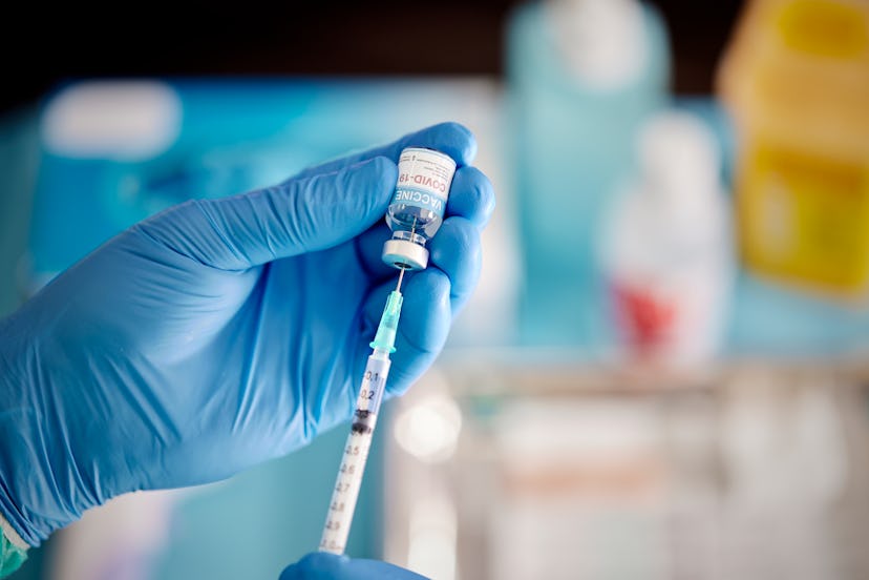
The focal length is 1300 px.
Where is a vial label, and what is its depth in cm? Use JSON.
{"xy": [424, 179], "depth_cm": 36.2}
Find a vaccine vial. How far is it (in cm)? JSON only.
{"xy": [417, 206], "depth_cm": 36.3}
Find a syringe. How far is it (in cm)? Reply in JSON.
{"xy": [362, 429], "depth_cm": 37.0}
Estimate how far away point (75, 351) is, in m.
0.371
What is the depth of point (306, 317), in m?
0.394
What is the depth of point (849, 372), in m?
0.526
